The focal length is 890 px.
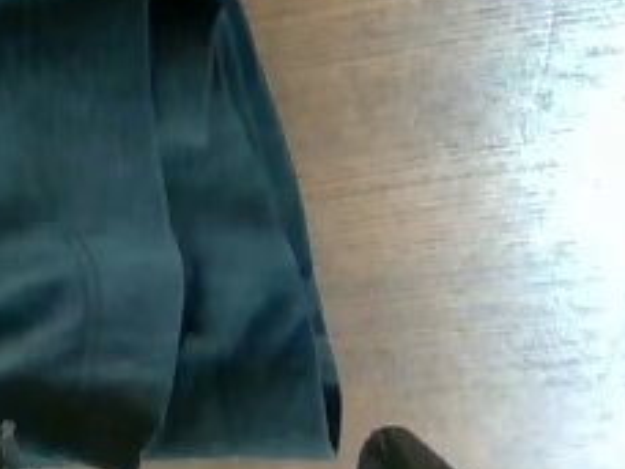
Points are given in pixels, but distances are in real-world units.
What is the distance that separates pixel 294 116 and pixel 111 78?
1.61 inches

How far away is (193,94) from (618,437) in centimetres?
16.5

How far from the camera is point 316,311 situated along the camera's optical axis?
232 millimetres

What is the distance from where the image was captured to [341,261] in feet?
0.73

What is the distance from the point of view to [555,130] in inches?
7.82

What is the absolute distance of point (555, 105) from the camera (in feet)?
0.64

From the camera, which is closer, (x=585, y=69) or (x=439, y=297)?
(x=585, y=69)

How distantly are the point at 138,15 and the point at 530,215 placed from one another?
4.03 inches

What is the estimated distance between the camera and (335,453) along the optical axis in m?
0.27

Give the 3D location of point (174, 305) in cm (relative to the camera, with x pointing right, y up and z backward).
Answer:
(-3.5, -1.7, -22.0)

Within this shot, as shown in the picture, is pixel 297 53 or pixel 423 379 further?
pixel 423 379

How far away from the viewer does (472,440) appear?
0.885ft

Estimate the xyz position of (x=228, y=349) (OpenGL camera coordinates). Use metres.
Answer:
(-0.023, -0.030, -0.236)

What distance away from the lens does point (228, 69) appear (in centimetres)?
18.1

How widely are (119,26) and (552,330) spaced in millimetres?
137

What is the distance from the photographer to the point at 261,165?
19.8cm

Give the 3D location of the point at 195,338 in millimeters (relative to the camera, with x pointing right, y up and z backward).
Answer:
(-31, -27, -233)

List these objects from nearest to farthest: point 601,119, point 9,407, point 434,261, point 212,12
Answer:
point 212,12
point 601,119
point 434,261
point 9,407

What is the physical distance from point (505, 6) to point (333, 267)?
7.7 cm

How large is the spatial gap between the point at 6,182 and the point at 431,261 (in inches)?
4.04

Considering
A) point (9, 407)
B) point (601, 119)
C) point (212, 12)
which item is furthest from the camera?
point (9, 407)

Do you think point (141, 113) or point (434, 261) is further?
point (434, 261)

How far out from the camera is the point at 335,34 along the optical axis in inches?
7.08
